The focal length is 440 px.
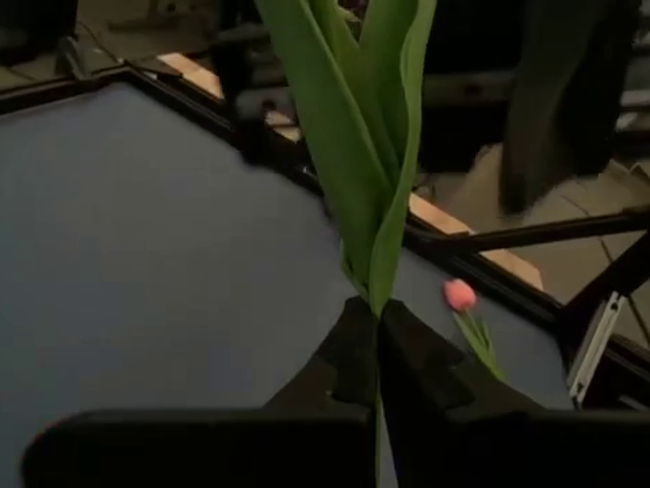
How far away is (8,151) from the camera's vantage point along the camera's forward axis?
0.431 meters

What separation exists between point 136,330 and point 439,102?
0.290 meters

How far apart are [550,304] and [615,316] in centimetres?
9.6

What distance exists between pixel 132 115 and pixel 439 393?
60.0cm

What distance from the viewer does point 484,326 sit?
21.42 inches

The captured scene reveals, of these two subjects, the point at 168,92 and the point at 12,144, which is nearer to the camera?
the point at 12,144

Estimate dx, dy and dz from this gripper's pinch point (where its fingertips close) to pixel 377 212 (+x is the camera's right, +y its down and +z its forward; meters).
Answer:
(-0.001, -0.028, -0.001)

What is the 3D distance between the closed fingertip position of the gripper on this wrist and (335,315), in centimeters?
35.1

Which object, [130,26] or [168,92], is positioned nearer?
[168,92]

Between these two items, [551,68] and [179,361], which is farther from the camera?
[179,361]

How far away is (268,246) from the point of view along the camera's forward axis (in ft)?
1.621

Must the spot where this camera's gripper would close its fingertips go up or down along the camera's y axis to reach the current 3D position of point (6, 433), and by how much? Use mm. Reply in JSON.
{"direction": "down", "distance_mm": 91}

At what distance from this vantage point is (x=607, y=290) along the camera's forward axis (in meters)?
0.571

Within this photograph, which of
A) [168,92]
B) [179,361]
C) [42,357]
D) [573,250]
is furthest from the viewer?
[573,250]

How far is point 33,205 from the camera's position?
15.56 inches

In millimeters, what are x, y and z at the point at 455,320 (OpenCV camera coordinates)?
(162, 95, 536)

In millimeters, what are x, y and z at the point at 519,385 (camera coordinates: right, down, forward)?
(227, 165, 499)

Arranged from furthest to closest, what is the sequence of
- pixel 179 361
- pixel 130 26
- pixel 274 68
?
pixel 130 26 > pixel 179 361 > pixel 274 68

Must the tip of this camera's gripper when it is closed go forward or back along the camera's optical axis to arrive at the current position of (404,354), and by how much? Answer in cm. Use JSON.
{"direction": "back", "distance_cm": 3.2}

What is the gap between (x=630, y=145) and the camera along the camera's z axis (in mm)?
150

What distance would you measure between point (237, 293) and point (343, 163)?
0.334m

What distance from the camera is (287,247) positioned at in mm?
506

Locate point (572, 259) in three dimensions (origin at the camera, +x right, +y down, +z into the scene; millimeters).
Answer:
(1831, 116, 3166)

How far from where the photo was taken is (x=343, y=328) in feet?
0.286

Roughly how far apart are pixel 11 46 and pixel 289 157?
2.047 meters

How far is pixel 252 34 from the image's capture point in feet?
0.566

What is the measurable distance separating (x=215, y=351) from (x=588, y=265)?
357.0 centimetres
